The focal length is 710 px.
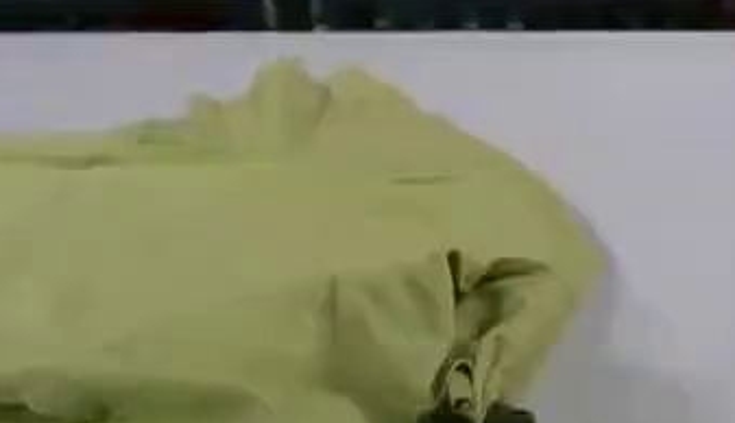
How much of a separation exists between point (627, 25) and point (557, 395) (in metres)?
1.106

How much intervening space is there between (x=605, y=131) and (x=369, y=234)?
7.28 inches

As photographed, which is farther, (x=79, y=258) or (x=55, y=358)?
(x=79, y=258)

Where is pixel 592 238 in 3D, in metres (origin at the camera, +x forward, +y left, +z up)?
(0.338, -0.110, -0.013)

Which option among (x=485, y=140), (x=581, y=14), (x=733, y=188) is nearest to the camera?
(x=733, y=188)

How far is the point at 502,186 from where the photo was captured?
361 mm

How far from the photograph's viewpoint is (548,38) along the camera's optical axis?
571mm

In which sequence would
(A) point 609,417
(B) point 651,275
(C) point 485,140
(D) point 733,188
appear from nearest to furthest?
(A) point 609,417 < (B) point 651,275 < (D) point 733,188 < (C) point 485,140

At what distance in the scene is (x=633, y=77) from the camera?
0.502 m

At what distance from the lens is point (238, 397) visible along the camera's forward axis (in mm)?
243

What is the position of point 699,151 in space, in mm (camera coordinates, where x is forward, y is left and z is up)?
(404, -197, 36)

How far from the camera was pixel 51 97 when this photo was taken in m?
0.514

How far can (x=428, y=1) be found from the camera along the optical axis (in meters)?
1.235

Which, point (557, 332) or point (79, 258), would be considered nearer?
point (557, 332)

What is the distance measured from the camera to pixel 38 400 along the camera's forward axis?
251 mm

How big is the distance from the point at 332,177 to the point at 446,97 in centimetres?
14.0

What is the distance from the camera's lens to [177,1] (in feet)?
4.087

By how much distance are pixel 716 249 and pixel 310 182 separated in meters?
0.207

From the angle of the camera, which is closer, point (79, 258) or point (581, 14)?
point (79, 258)

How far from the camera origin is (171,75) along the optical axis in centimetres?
54.0

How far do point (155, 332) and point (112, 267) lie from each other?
6.3cm

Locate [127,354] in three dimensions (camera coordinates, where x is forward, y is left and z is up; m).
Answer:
(0.265, 0.085, -0.052)

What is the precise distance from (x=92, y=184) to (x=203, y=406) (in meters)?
0.196
